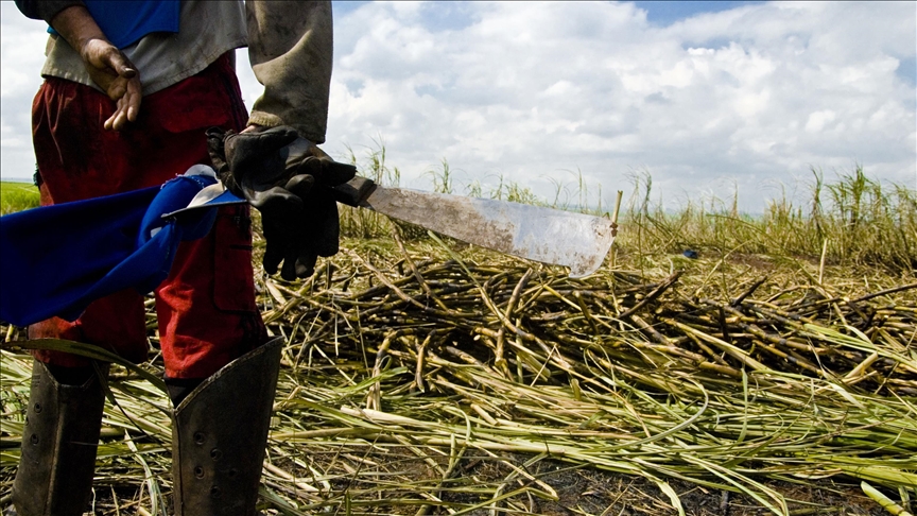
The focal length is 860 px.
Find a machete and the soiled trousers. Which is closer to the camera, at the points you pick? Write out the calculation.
Machete: pixel (476, 221), depth ≈ 112.6 cm
Soiled trousers: pixel (137, 162), depth ≈ 135.2 cm
Comparison: 112.6 < 135.2
Closer: machete
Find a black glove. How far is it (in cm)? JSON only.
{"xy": [283, 192], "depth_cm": 107.5}
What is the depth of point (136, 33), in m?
1.354
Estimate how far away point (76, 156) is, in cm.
132.9
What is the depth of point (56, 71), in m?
1.342
